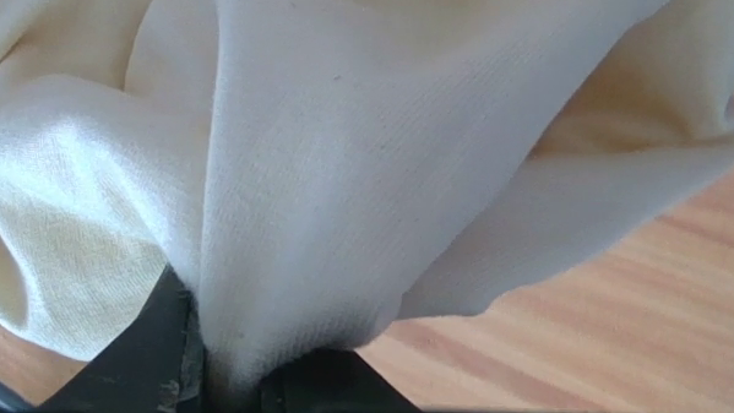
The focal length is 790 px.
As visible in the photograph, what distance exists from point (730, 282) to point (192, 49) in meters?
0.169

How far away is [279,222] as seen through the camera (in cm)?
9.9

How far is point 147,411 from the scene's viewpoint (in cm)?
7.7

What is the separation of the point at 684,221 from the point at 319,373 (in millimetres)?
171

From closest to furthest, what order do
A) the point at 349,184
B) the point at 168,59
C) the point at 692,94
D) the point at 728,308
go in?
the point at 349,184 → the point at 168,59 → the point at 692,94 → the point at 728,308

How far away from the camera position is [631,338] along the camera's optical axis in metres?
0.265

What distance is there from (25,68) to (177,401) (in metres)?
0.102

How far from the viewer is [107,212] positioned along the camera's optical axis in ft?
0.432

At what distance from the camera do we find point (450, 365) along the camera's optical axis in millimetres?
315

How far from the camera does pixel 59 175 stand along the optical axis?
0.134 metres

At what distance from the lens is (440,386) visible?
326 mm

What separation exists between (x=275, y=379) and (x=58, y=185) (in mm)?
68

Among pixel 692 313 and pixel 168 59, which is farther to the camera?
pixel 692 313

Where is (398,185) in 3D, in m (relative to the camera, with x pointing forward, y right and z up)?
(0.103, 0.004, 0.003)

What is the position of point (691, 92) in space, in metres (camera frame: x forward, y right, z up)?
(0.175, 0.066, 0.024)

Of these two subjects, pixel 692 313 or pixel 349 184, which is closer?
pixel 349 184

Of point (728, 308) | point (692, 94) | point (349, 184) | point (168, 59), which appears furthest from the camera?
point (728, 308)

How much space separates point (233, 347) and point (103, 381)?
1.7cm

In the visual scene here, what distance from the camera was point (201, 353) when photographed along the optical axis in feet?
0.314

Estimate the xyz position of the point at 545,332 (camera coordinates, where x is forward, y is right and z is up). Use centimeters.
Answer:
(28.2, 5.9, -4.3)

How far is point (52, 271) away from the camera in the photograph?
0.144 metres

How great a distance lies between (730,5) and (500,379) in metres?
0.173
